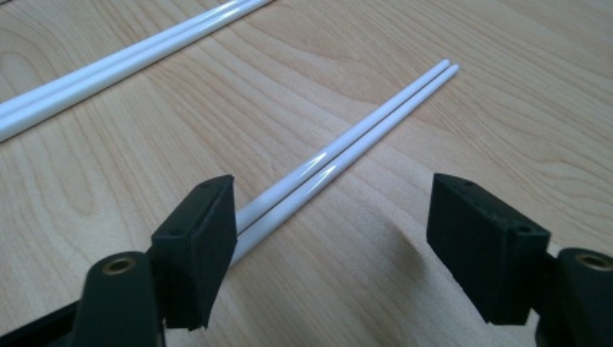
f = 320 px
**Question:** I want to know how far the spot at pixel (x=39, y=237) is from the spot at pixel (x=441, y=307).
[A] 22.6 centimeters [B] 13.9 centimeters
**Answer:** B

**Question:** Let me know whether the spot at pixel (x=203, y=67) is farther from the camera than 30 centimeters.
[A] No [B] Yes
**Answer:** A

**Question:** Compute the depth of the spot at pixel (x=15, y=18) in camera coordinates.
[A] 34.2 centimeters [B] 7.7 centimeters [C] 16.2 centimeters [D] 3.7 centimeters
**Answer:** C

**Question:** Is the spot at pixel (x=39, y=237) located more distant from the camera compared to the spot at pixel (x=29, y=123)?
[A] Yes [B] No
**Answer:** B

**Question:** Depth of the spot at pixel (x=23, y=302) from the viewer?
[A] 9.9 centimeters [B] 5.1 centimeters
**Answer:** A

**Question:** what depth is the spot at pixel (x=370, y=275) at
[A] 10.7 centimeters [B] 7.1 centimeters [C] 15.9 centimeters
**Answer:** A

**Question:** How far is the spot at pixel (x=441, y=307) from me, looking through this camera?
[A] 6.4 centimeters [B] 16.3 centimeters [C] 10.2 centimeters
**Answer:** C

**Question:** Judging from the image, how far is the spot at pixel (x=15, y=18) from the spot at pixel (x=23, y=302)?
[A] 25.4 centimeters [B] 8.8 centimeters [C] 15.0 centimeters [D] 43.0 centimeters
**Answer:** C

